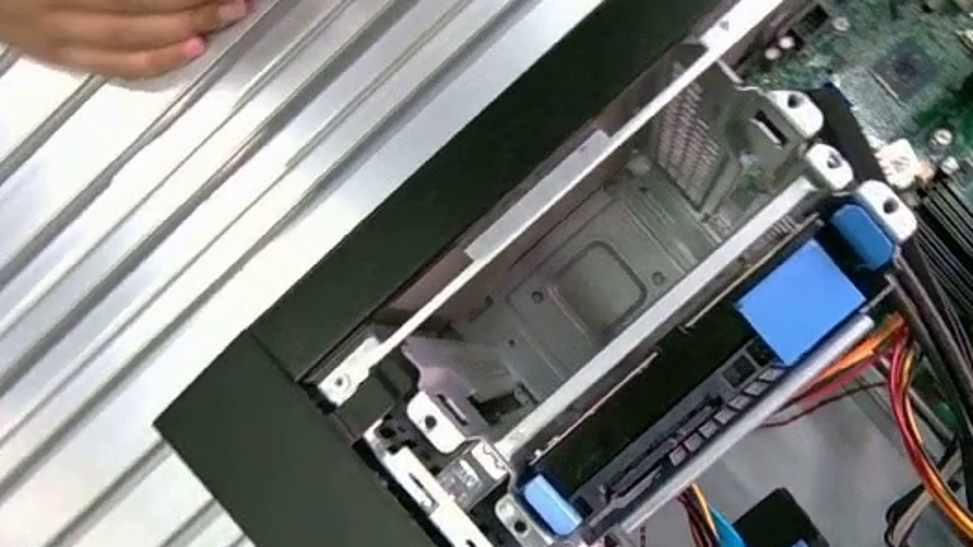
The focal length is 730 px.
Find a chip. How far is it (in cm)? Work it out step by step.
Location: (909, 71)
Opposite edges: (887, 90), (925, 52)
Size in pixels = √((925 − 887)² + (90 − 52)²) = 54 px
Real size ≈ 2.3 cm
Depth = focal length × real size / size in pixels = 730 × 2.3 / 54 = 31.1 cm
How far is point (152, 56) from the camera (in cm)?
33.8
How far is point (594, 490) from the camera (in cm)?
19.4
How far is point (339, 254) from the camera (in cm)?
17.5
